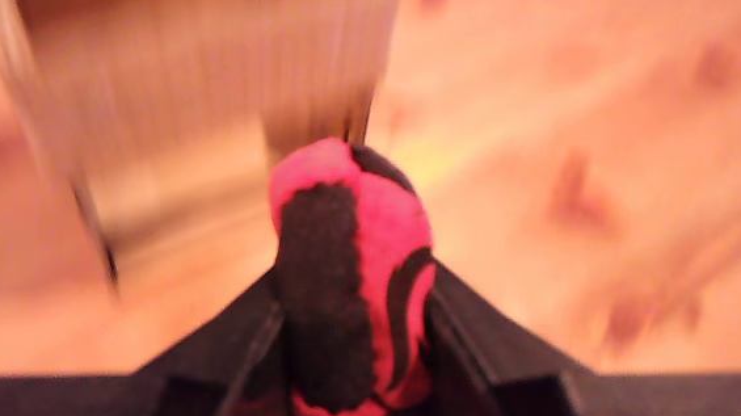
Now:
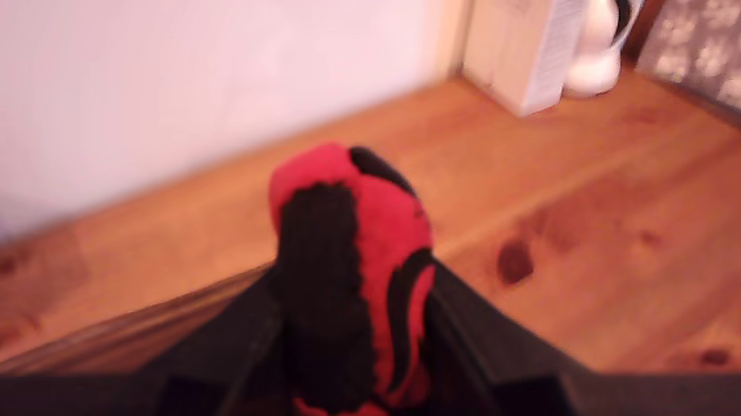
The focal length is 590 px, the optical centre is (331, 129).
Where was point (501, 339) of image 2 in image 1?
on the gripper
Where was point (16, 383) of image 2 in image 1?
on the gripper
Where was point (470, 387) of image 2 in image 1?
on the gripper
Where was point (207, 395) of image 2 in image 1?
on the gripper
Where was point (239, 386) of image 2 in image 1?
on the gripper
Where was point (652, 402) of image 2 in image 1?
on the gripper
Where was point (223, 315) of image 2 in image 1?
on the gripper
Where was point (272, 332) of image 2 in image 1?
on the gripper
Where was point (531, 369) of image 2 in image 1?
on the gripper
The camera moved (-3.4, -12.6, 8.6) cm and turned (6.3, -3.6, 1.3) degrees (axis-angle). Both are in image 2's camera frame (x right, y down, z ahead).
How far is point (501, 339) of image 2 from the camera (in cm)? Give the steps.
Same point in image 1: it moves with the camera, so can't triangulate
Estimated depth ≈ 8.5 cm
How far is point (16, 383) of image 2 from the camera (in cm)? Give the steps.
Same point in image 1: it moves with the camera, so can't triangulate
Estimated depth ≈ 5.5 cm
